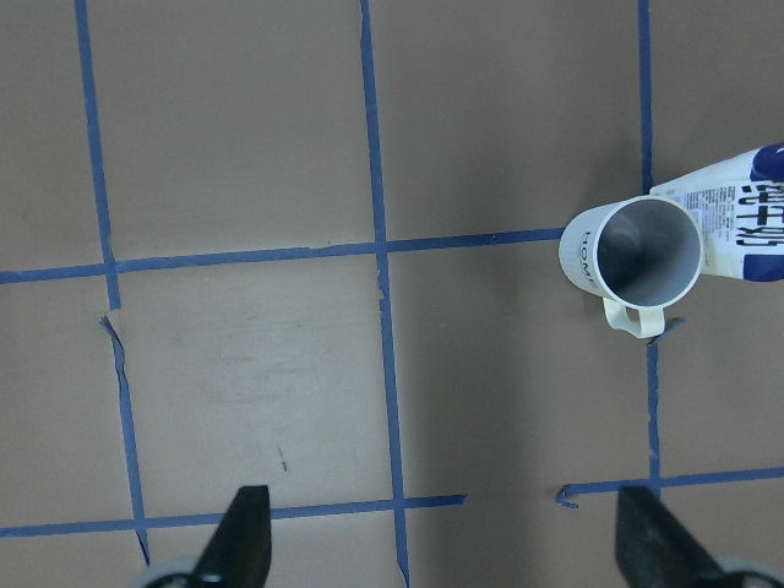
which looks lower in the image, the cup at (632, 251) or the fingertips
The fingertips are lower in the image.

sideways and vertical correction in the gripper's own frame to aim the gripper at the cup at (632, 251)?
It's 0.19 m right and 0.06 m up.

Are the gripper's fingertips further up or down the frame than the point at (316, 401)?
The gripper's fingertips are further down in the frame.

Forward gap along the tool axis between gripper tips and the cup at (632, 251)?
I'd say 0.35 m.

